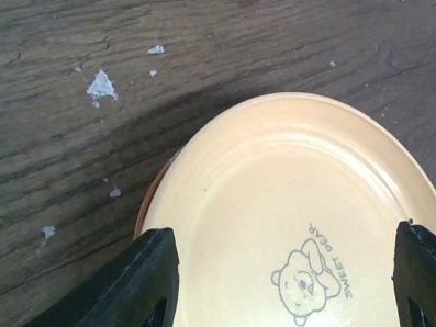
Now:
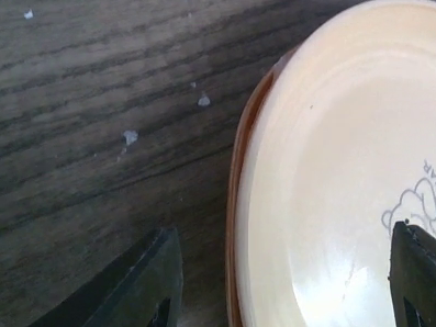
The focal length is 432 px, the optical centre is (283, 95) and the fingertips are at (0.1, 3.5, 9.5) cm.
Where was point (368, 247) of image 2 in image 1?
[261, 304]
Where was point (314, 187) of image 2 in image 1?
[209, 257]
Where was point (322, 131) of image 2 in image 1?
[214, 209]
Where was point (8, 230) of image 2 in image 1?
out of view
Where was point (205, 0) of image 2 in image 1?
[116, 106]
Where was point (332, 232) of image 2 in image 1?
[226, 294]
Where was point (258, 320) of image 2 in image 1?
out of view
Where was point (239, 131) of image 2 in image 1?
[139, 217]
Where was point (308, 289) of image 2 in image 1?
out of view
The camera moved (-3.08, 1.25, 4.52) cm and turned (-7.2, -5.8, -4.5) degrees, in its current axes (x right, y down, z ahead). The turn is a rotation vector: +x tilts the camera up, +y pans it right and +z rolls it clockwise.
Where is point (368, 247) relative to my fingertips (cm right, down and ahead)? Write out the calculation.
In image 1: (261, 304)
Lens distortion: small
Without the rotation = (261, 304) rotated by (7.2, 5.8, 4.5) degrees = (291, 240)
Shift in x = 291 − 368 = -77 px
Pixels from centre = 291 − 283 = 8 px
Depth = (focal length × move right − pixels from centre × move ahead) ÷ shift = (432 × (-3.08) − 8 × 4.52) ÷ (-77) = (-1330.56 − 36.16) ÷ (-77) = -1366.72 ÷ (-77) = 17.7 cm
Right of the camera = (x − centre x) × depth ÷ focal length = (368 − 283) × 17.7 ÷ 432 = 3.5 cm
Down from the camera = (y − centre y) × depth ÷ focal length = (247 − 95) × 17.7 ÷ 432 = 6.2 cm
Offset = (right, down, depth) − fingertips = (3.5, 6.2, 17.7) − (0.1, 3.5, 9.5) = (3.4, 2.7, 8.2) cm
Would the fingertips close on that exact spot? no
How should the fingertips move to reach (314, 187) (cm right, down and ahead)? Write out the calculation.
In image 1: (209, 257)
Lens distortion: small
Without the rotation = (209, 257) rotated by (7.2, 5.8, 4.5) degrees = (246, 192)
Shift in x = 246 − 314 = -68 px
Pixels from centre = 246 − 283 = -37 px
Depth = (focal length × move right − pixels from centre × move ahead) ÷ shift = (432 × (-3.08) − (-37) × 4.52) ÷ (-68) = (-1330.56 − (-167.24)) ÷ (-68) = -1163.32 ÷ (-68) = 17.1 cm
Right of the camera = (x − centre x) × depth ÷ focal length = (314 − 283) × 17.1 ÷ 432 = 1.2 cm
Down from the camera = (y − centre y) × depth ÷ focal length = (187 − 95) × 17.1 ÷ 432 = 3.6 cm
Offset = (right, down, depth) − fingertips = (1.2, 3.6, 17.1) − (0.1, 3.5, 9.5) = (1.1, 0.1, 7.6) cm
Would the fingertips close on that exact spot? no
